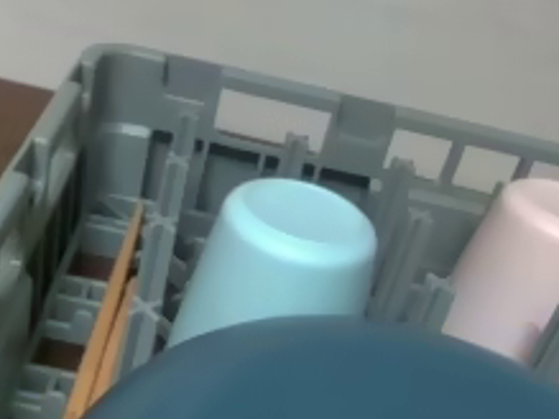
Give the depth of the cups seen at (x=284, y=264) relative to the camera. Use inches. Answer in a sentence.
I'd say 11in.
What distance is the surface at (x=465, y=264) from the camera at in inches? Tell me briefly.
About 15in from the camera.
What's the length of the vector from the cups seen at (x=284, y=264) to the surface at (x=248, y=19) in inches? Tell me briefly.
About 14in.
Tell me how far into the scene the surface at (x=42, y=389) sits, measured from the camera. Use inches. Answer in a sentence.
It's roughly 12in from the lens.
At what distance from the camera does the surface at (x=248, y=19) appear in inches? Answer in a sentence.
The depth is 23in.
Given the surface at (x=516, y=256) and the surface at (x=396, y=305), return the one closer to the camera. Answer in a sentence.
The nearer one is the surface at (x=516, y=256).
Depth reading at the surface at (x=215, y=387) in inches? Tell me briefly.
About 8in from the camera.
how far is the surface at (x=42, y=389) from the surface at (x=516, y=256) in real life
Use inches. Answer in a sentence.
That's roughly 8in.
